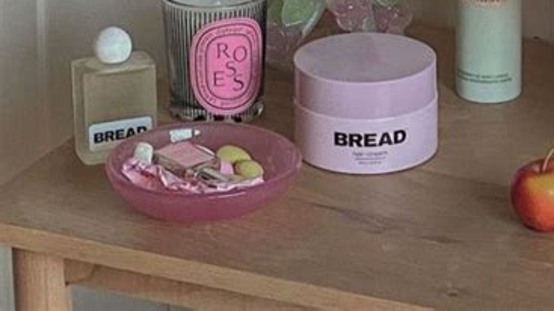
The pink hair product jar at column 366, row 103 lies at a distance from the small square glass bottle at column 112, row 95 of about 18 cm.
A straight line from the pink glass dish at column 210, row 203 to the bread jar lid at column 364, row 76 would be 15 cm long.
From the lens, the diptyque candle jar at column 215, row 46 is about 196 cm away.
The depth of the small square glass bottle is 195 cm.
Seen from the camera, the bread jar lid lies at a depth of 191 cm.
